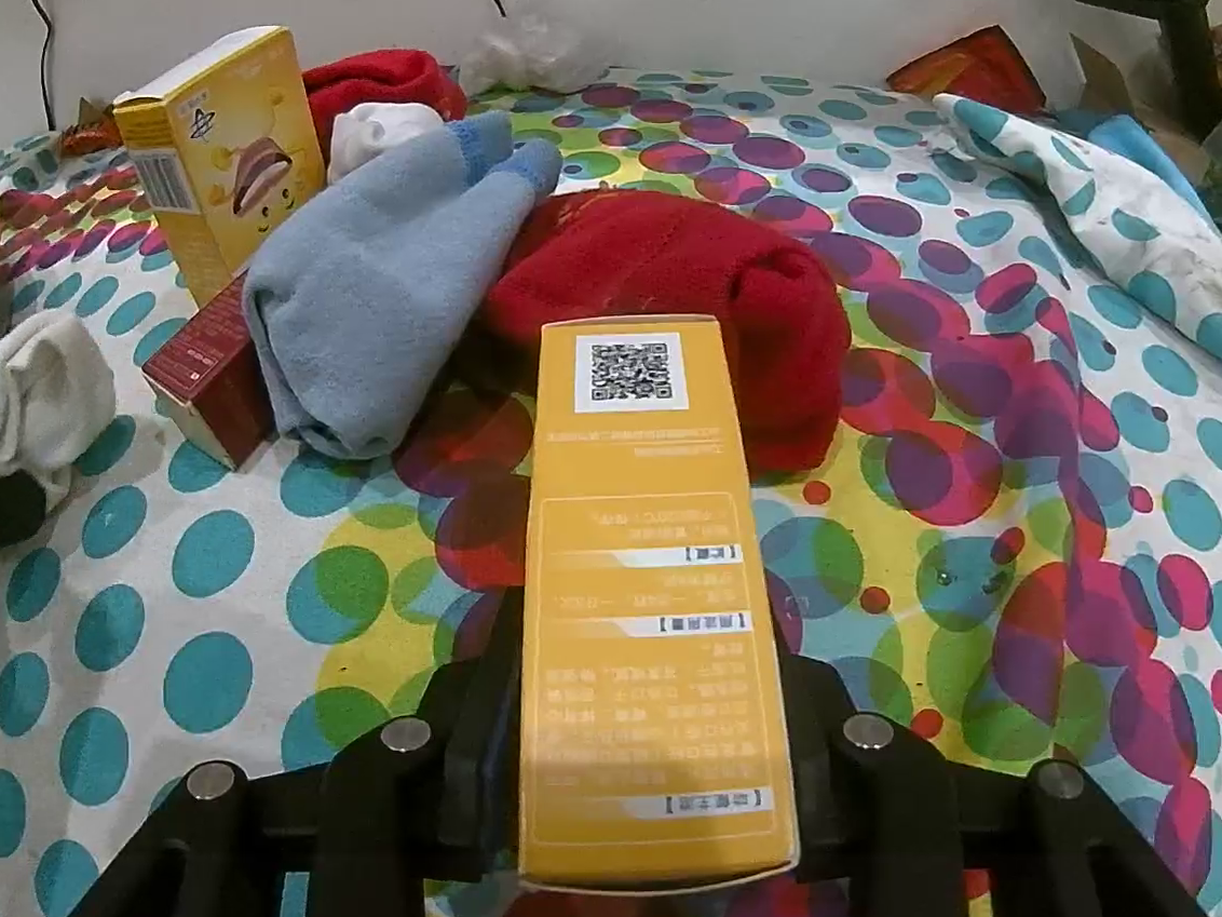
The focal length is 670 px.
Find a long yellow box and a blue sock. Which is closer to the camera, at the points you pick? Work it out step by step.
Long yellow box: pixel (647, 570), depth ≈ 8.1 cm
Blue sock: pixel (377, 268), depth ≈ 13.5 cm
Compare the depths: 8.1 < 13.5
Closer: long yellow box
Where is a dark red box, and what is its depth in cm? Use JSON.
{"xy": [215, 365], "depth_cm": 13.7}
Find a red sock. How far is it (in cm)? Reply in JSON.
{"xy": [690, 290], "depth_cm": 12.6}
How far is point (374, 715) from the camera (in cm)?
11.6
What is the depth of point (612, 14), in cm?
29.6
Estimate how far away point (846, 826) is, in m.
0.065
